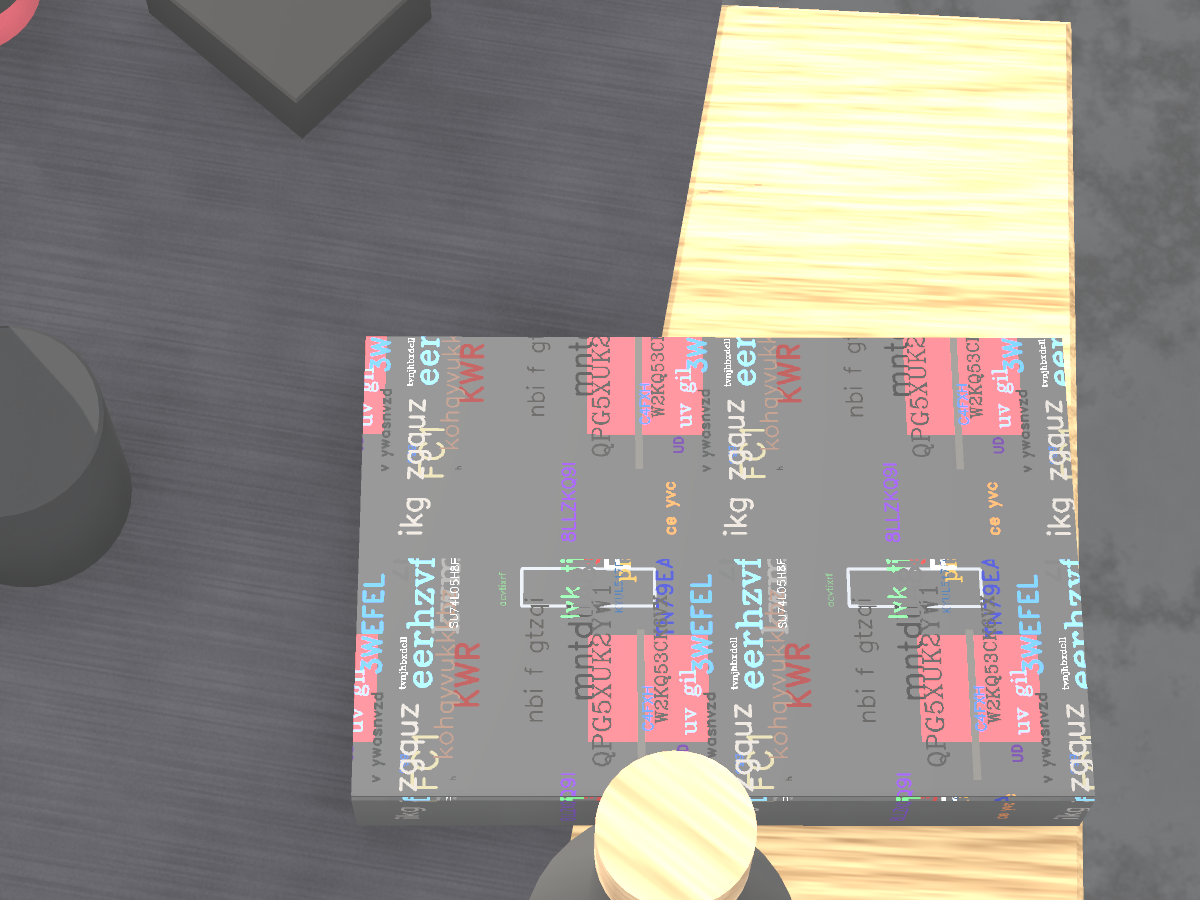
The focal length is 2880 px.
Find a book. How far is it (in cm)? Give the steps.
Location: (719, 578)
Opposite edges: (358, 581), (1079, 581)
Span in the image = 1079 − 358 = 721 px
True span ≈ 19.3 cm
Depth = focal length × true span ÷ span in the image = 2880 × 19.3 ÷ 721 = 77.1 cm
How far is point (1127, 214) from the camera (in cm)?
166.2
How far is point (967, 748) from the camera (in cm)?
75.2
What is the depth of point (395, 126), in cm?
85.1
